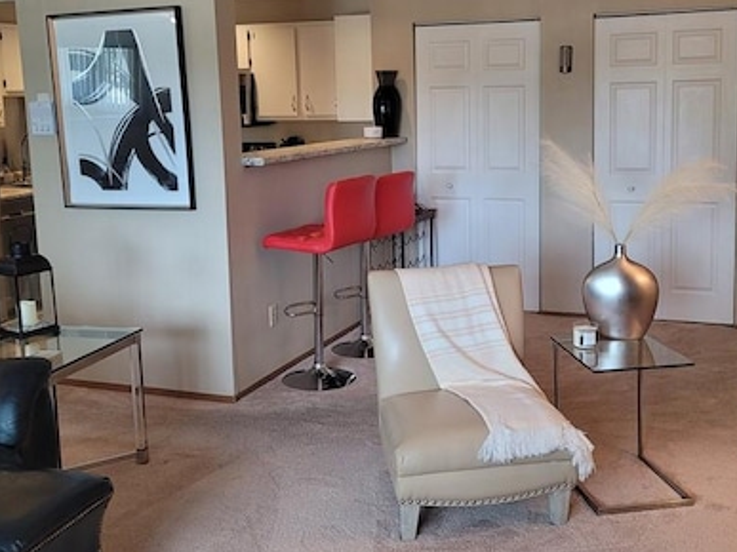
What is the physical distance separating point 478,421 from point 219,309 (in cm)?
181

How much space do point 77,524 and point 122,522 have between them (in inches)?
30.2

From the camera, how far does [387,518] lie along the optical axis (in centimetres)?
307

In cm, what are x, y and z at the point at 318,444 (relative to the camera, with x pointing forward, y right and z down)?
(375, -21, 72)

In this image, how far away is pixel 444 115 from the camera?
231 inches

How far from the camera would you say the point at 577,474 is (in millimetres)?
2836

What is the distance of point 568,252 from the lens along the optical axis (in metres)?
5.68

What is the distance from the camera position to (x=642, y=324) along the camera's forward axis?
3.32 m

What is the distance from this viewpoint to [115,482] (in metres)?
3.47

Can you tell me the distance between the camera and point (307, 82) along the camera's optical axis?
21.7ft

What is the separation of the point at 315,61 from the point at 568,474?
4496 millimetres

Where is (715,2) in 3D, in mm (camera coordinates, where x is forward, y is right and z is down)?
(4963, 2091, -1648)

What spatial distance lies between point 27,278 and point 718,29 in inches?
161

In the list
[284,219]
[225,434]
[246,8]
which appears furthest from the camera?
[246,8]

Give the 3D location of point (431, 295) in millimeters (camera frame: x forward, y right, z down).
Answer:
(3346, 247, 76)

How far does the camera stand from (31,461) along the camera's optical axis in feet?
9.39

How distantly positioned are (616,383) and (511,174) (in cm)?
188

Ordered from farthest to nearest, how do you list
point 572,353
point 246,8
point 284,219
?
point 246,8, point 284,219, point 572,353

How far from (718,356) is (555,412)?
88.5 inches

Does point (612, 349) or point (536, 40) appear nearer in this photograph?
point (612, 349)

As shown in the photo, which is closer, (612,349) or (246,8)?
(612,349)

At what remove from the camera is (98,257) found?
455cm

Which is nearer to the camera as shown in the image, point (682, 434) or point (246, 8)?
point (682, 434)
